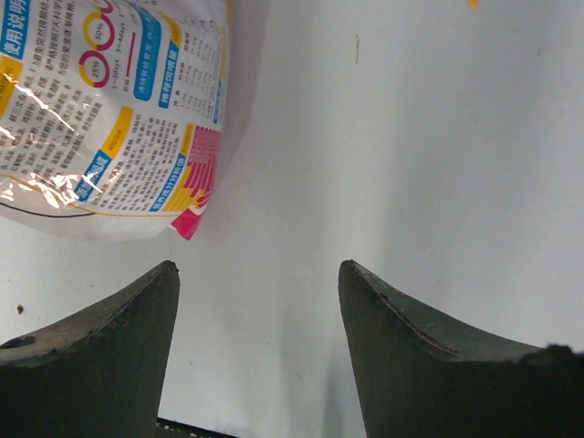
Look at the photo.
Query: how far sideways is the bag near (46, 107) from the tool tip
A rough figure will do.
Result: Left by 4 in.
Query: How far should the end effector advance along its axis to be level with the bag near (46, 107)? A rough figure will do.
Result: Around 3 in.
